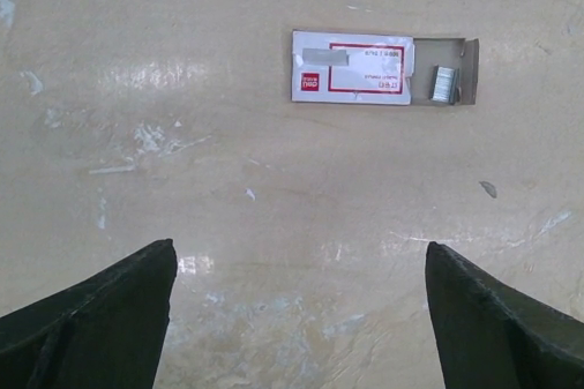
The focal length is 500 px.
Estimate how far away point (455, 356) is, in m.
0.116
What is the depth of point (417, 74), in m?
0.294
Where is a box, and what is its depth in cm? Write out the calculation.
Position in the image: (354, 68)
Endpoints: (292, 65), (477, 74)
Span in the image = sqrt((477 - 292)**2 + (74 - 65)**2) = 185 px
Physical span ~ 10.7 cm
Distance from the camera = focal length * physical span / span in the image = 500 * 10.7 / 185 = 28.9 cm
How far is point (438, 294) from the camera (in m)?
0.132
